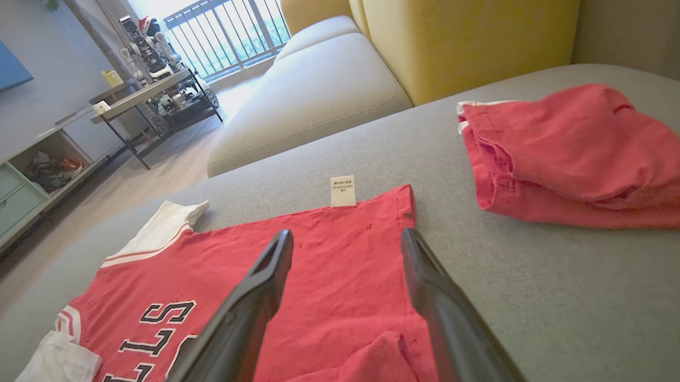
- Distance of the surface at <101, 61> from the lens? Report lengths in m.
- Around 2.880 m.
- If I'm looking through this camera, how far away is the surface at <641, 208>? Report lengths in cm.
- Around 17.5 cm.
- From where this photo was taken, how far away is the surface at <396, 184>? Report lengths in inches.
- Around 11.7 in.
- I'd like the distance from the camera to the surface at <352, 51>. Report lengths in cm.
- Around 108.9 cm.
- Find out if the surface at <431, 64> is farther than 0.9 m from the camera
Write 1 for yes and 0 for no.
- 0
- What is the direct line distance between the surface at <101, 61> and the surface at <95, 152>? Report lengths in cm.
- Around 130.9 cm.
